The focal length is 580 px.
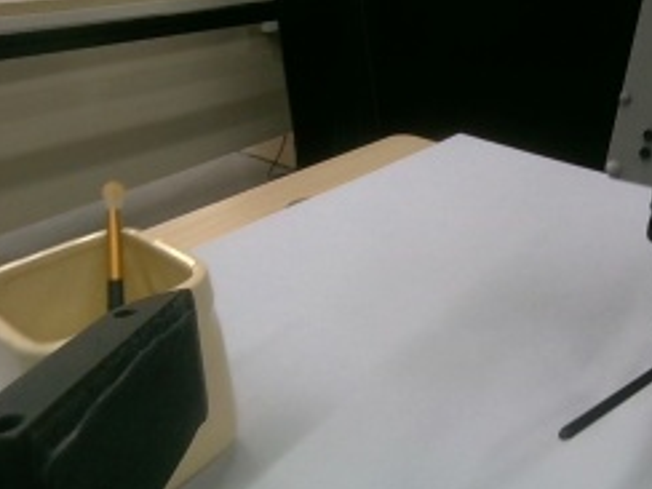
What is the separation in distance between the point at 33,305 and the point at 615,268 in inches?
16.04

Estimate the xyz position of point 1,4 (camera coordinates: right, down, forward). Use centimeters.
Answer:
(-65.8, -49.5, 133.7)

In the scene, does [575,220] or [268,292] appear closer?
[268,292]

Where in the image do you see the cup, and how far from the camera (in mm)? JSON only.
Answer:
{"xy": [44, 300], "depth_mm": 298}

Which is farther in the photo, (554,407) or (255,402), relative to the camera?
(255,402)

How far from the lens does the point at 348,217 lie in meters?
0.558

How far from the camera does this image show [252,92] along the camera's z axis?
1.919 m

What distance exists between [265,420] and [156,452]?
0.879 ft

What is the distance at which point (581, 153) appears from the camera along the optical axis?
1152 mm

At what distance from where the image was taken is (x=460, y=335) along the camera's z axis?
39.1 centimetres

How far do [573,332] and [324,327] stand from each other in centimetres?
17.5

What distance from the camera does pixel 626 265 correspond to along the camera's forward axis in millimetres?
452

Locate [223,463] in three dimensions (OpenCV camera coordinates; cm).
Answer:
(-5.3, 11.6, 31.4)

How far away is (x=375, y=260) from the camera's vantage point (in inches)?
19.15

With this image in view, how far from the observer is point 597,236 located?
0.496 metres

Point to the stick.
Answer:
[615,399]

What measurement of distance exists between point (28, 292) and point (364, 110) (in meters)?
1.413

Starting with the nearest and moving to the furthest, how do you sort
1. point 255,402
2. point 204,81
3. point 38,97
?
point 255,402 < point 38,97 < point 204,81

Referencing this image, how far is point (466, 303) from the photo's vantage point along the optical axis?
424mm
